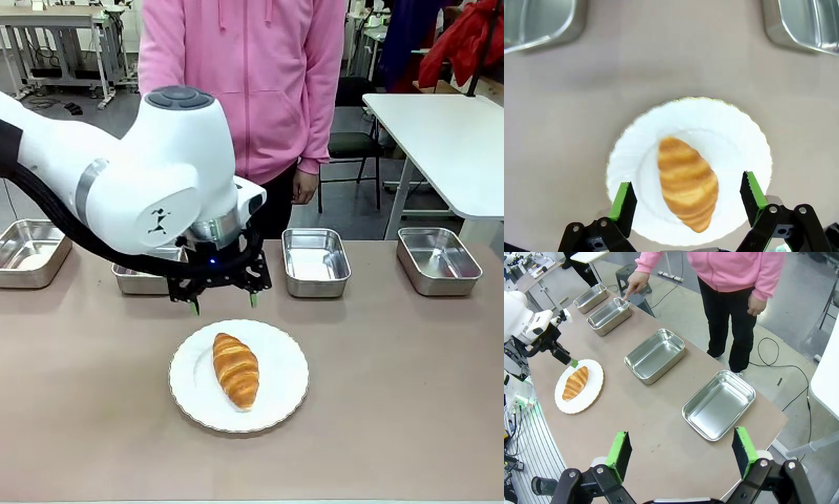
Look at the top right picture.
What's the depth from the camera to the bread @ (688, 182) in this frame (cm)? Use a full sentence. The camera is separated from the bread @ (688, 182) by 20.5 centimetres.
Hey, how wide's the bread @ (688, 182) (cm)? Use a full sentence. The breadth of the bread @ (688, 182) is about 6.8 centimetres.
